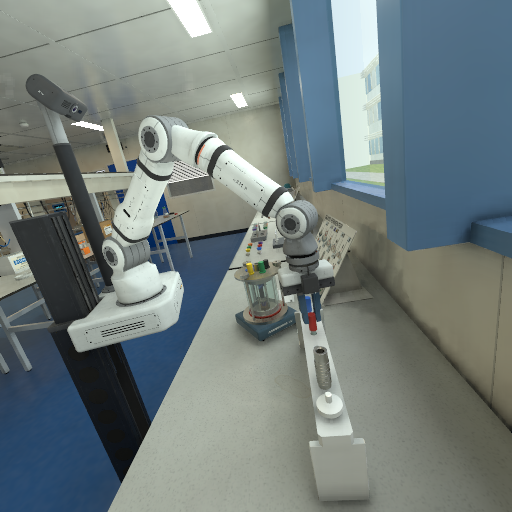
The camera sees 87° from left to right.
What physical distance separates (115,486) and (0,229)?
2568 mm

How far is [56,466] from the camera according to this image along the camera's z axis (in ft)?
4.865

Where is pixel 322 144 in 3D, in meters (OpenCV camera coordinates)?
(0.418, -0.700, 1.694)

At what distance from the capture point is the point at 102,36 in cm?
224.9

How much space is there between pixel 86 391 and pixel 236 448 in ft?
2.051

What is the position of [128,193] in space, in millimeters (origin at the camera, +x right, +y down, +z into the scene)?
(-341, -167, 721)

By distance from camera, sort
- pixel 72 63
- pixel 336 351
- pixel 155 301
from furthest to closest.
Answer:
1. pixel 72 63
2. pixel 155 301
3. pixel 336 351

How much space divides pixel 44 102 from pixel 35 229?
373 mm

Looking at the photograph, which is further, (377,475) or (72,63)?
(72,63)

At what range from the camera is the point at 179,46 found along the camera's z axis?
264.6 centimetres

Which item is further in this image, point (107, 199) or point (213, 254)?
point (213, 254)

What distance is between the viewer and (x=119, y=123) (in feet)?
16.071

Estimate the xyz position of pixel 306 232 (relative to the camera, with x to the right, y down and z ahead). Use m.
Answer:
(0.097, -0.045, 0.516)

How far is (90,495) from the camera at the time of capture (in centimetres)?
130.0

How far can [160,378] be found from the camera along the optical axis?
79.56 inches

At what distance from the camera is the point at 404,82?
1.395 ft

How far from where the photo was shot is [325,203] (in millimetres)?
2258

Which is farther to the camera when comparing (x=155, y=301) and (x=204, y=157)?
(x=155, y=301)

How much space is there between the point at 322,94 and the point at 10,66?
282.3 cm

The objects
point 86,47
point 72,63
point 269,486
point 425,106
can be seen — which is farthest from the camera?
point 72,63

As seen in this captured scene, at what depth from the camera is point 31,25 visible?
1957 mm

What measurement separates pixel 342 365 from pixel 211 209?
6.135 m

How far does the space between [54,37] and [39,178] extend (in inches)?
50.19
